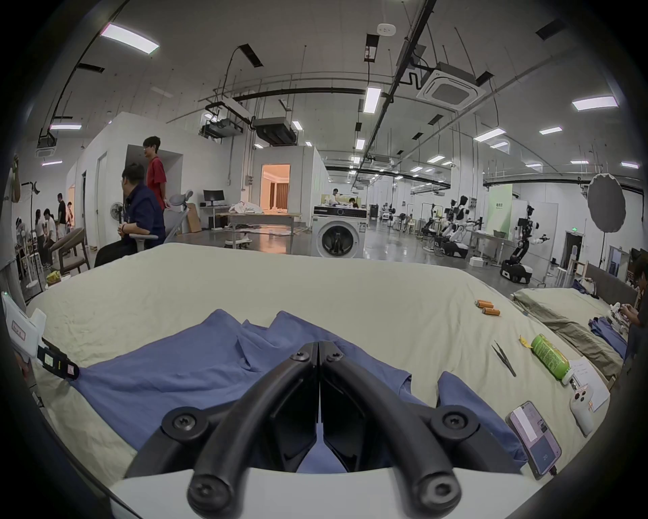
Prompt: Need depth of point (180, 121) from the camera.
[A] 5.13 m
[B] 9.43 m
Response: [A]

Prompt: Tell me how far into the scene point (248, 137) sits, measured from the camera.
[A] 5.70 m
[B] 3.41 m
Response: [A]

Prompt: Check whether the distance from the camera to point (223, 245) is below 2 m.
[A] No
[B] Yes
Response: [A]

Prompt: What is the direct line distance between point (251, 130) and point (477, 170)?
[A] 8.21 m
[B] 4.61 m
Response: [A]

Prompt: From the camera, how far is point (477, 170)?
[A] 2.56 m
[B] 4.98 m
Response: [B]

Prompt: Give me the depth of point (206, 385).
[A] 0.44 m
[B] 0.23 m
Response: [B]

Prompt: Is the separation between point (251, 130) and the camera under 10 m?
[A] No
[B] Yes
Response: [B]

